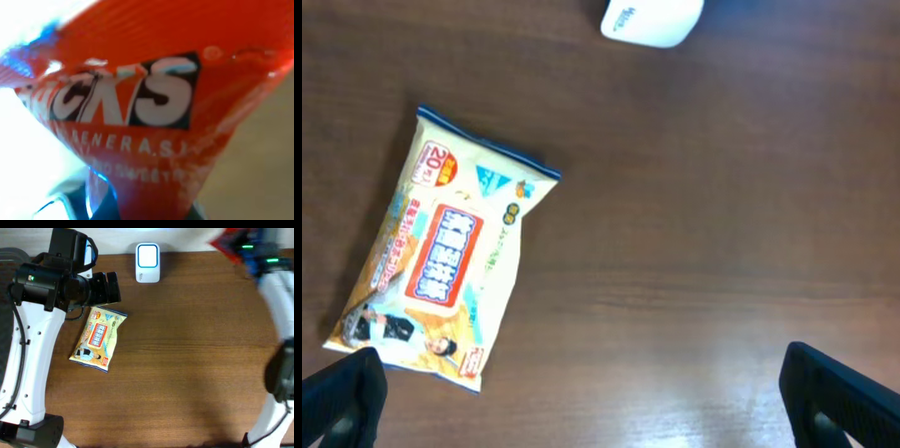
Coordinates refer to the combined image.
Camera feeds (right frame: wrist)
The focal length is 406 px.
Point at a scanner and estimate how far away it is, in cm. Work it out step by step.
Location: (649, 19)
Endpoints: (601, 24), (696, 24)
Size in the image = 696 − 601 = 95 px
Real size ≈ 9.4 cm
Distance = focal length × real size / size in the image = 406 × 9.4 / 95 = 40.2 cm
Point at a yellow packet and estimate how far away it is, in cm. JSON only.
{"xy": [442, 261], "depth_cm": 34.8}
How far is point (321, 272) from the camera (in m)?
0.353
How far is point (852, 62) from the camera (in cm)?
50.1
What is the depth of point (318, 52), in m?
0.356
